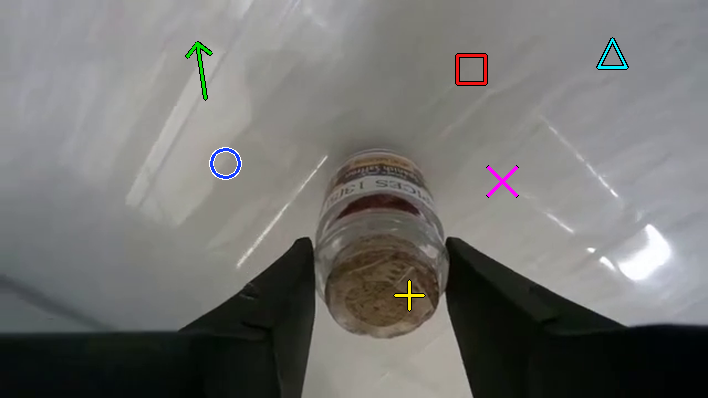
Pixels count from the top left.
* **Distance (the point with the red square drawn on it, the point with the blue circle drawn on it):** 3.9 inches
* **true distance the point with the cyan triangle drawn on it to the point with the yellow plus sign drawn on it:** 4.3 inches
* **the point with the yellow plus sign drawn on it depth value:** 3.4 inches
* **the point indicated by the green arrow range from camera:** 4.9 inches
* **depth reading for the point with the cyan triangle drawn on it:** 4.7 inches
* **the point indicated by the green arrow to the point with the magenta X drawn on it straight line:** 4.9 inches
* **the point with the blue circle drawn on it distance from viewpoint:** 5.7 inches
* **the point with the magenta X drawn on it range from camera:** 5.6 inches
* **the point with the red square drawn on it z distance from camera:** 4.9 inches
